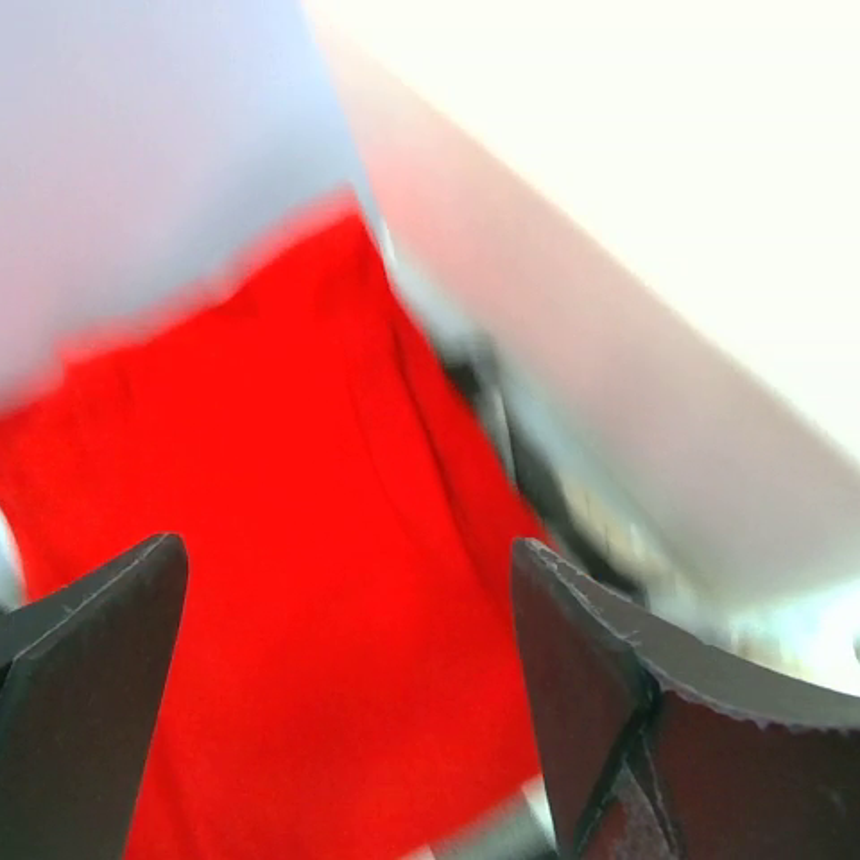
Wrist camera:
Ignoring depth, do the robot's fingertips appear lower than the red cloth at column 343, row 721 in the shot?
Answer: no
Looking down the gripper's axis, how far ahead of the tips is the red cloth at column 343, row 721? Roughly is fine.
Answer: 2 cm
